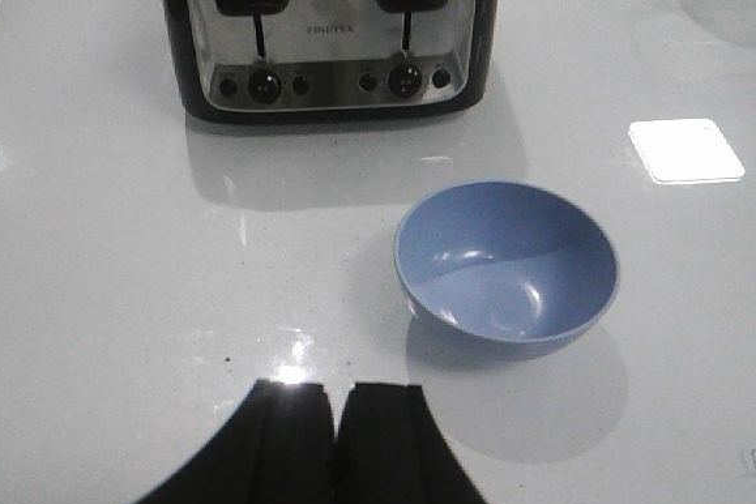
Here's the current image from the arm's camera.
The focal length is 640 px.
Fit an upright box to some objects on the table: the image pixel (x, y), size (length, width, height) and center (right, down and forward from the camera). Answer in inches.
1. blue bowl: [508, 270]; [5.3, 5.0, 2.2]; [3.1, 0.8, 16.4] in

